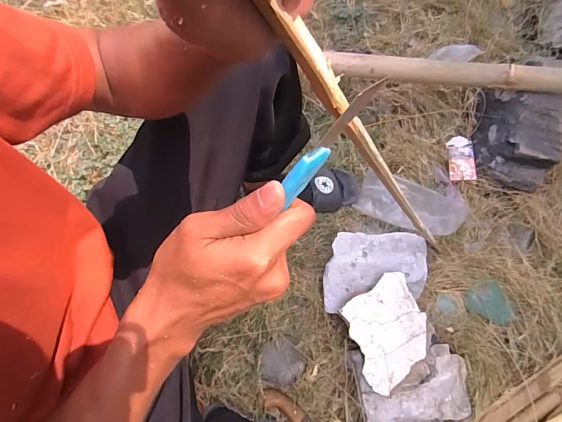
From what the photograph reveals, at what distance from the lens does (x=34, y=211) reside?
288mm

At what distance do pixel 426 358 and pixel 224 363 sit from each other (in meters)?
0.370

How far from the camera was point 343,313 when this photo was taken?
0.624m

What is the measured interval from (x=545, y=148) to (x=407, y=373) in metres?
0.515

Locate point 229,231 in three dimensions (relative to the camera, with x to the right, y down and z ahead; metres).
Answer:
(-0.030, 0.012, 0.208)

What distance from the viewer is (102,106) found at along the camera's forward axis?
338 millimetres

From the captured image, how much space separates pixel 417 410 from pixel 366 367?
0.130 metres

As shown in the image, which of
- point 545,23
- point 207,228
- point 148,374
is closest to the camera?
point 207,228

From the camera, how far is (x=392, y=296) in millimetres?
632

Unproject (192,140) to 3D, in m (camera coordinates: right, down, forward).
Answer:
(-0.095, -0.076, 0.386)

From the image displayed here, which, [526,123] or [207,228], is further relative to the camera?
[526,123]

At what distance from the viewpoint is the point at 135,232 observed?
1.333 feet

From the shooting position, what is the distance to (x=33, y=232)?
0.939 ft

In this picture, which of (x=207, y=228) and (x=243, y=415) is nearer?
(x=207, y=228)

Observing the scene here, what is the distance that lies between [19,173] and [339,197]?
625mm

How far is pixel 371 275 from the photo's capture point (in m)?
0.680

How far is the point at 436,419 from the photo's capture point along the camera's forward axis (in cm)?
64.2

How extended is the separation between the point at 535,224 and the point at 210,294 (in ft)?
2.691

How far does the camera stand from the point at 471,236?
76.5cm

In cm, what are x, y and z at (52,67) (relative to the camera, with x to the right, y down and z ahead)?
(-16.7, -10.5, 26.1)

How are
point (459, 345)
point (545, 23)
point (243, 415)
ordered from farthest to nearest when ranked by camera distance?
point (545, 23)
point (459, 345)
point (243, 415)

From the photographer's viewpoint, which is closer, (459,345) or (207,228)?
(207,228)

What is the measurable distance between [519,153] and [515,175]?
0.059m
